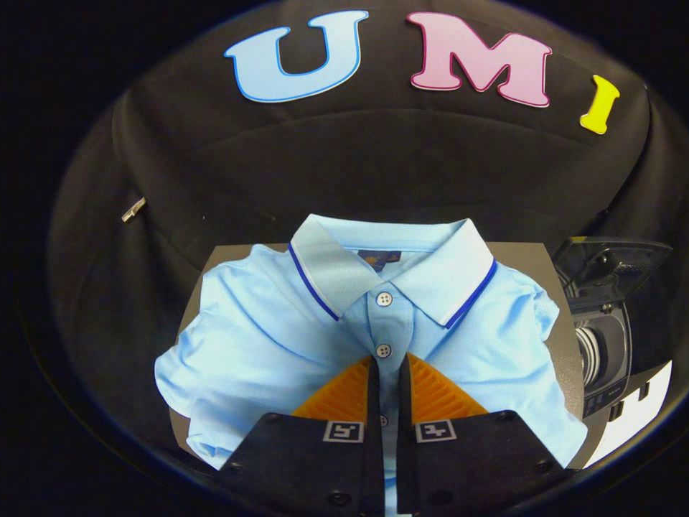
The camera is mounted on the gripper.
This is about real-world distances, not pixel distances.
Next, the distance between pixel (332,183) and pixel (274,357). 0.576 m
Say which is more distant from the camera: pixel (453,156) or the blue shirt @ (263,337). Pixel (453,156)
What's the z-distance of pixel (441,237) from the camera? 0.196 m
